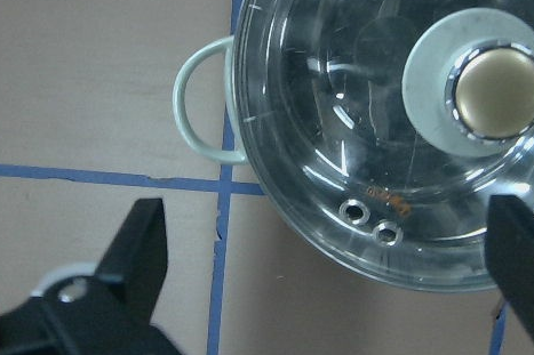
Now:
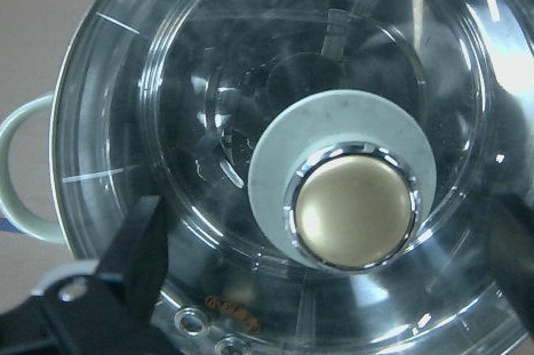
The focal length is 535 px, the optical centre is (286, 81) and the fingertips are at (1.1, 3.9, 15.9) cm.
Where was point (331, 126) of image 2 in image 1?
[467, 36]
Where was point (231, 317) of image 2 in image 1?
[387, 203]
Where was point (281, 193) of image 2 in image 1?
[433, 94]
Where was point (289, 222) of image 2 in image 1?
[450, 108]
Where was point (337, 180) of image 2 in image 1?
[486, 71]
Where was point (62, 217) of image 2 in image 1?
[243, 139]
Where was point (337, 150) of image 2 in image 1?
[482, 49]
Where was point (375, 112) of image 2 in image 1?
[501, 24]
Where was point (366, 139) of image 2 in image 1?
[499, 42]
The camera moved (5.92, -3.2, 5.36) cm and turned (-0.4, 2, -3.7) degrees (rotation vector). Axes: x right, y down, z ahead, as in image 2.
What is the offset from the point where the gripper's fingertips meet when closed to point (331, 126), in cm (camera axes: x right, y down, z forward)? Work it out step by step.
Match in image 1: (467, 36)
Lens distortion: small
With the camera's turn undone = (467, 36) rotated by (0.4, -2, 3.7) degrees = (449, 44)
Shift in x = 449 − 331 = 118 px
Pixels from centre = 449 − 286 = 163 px
Depth = (focal length × move right − pixels from centre × move ahead) / shift = (535 × 5.92 − 163 × 5.36) / 118 = (3167.2 − 873.68) / 118 = 2293.52 / 118 = 19.4 cm
Right of the camera = (x − centre x) × depth / focal length = (331 − 286) × 19.4 / 535 = 1.6 cm
Down from the camera = (y − centre y) × depth / focal length = (126 − 81) × 19.4 / 535 = 1.6 cm
From the fingertips = (right, down, depth) − fingertips = (1.6, 1.6, 19.4) − (1.1, 3.9, 15.9) = (0.5, -2.3, 3.5) cm
Between the fingers? no
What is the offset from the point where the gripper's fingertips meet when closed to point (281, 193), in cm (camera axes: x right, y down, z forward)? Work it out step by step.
Match in image 1: (433, 94)
Lens distortion: small
With the camera's turn undone = (433, 94) rotated by (0.4, -2, 3.7) degrees = (412, 99)
Shift in x = 412 − 281 = 131 px
Pixels from centre = 412 − 286 = 126 px
Depth = (focal length × move right − pixels from centre × move ahead) / shift = (535 × 5.92 − 126 × 5.36) / 131 = (3167.2 − 675.36) / 131 = 2491.84 / 131 = 19.0 cm
Right of the camera = (x − centre x) × depth / focal length = (281 − 286) × 19.0 / 535 = -0.2 cm
Down from the camera = (y − centre y) × depth / focal length = (193 − 81) × 19.0 / 535 = 4.0 cm
From the fingertips = (right, down, depth) − fingertips = (-0.2, 4.0, 19.0) − (1.1, 3.9, 15.9) = (-1.3, 0.1, 3.1) cm
Between the fingers? no
